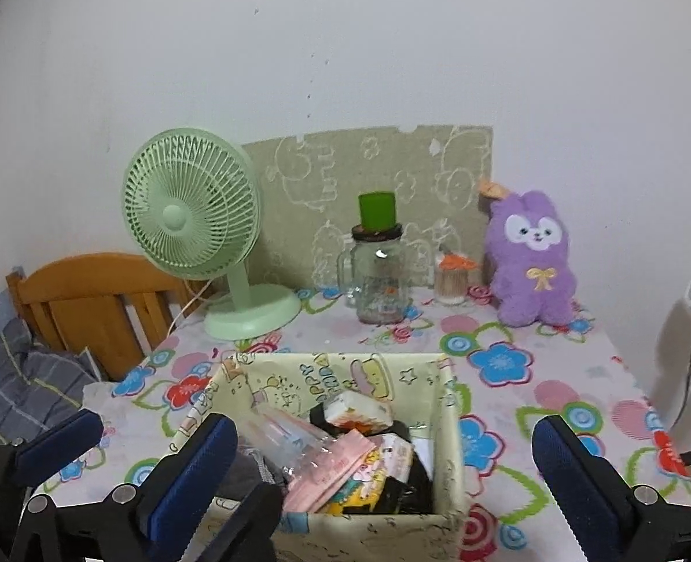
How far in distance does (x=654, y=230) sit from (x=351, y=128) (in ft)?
1.96

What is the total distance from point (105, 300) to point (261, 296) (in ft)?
1.68

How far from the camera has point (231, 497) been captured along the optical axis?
213 millimetres

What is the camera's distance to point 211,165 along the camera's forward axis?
0.40 meters

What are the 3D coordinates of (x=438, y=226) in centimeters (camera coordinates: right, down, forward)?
(15.7, -9.4, 59.1)

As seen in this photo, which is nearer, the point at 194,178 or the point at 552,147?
the point at 194,178

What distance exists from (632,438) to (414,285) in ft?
1.46

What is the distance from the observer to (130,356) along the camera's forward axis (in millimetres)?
838

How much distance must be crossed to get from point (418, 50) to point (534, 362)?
0.50m

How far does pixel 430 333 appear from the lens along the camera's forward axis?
481 millimetres

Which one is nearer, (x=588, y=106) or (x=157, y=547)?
(x=157, y=547)

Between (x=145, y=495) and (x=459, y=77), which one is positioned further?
(x=459, y=77)

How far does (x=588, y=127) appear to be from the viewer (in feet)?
1.51

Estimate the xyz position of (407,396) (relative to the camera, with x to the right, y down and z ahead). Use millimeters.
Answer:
(51, 96, 284)

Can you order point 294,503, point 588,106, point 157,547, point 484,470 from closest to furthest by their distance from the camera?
point 157,547, point 294,503, point 484,470, point 588,106

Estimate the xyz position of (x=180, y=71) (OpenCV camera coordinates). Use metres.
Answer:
(-0.329, -0.411, 0.554)

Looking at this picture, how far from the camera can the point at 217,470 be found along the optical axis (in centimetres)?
9.2

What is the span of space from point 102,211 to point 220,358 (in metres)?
0.54

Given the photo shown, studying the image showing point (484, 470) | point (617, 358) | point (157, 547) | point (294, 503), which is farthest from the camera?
point (617, 358)

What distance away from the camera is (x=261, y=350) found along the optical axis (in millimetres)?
496

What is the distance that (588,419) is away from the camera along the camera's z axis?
0.926 feet

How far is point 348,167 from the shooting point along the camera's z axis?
58.4 cm

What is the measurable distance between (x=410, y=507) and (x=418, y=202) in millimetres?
483
